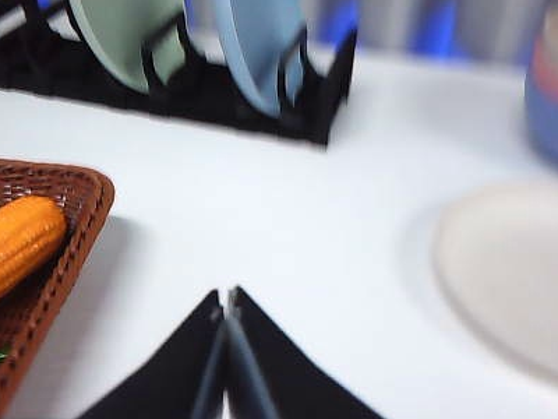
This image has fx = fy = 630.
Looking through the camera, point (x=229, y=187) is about 543 mm away.
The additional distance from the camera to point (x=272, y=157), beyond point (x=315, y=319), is 154 mm.
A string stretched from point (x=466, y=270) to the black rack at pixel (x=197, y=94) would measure 316 mm.
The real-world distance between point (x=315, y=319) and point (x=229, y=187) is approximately 160 mm.
